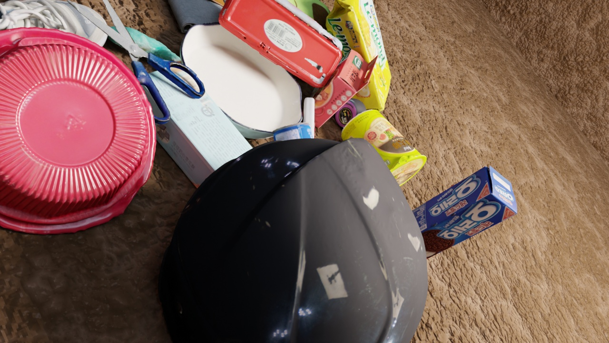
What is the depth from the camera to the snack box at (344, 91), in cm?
75.4
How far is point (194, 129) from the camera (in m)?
0.519
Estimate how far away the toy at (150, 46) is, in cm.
57.4
